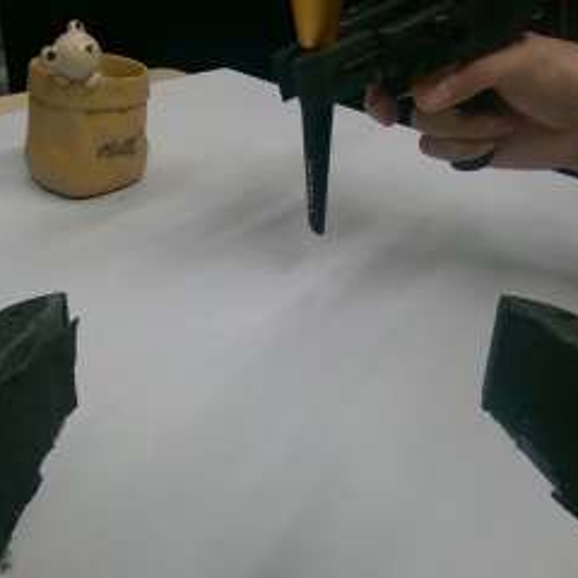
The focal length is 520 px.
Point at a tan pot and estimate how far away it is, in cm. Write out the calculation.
Location: (85, 131)
Edges: (86, 34), (86, 196)
Size in the image = 196 - 34 = 162 px
Actual size ~ 9.8 cm
Depth = focal length * actual size / size in the image = 520 * 9.8 / 162 = 31.5 cm
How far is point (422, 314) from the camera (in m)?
0.303
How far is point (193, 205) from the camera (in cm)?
36.9
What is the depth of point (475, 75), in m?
0.249
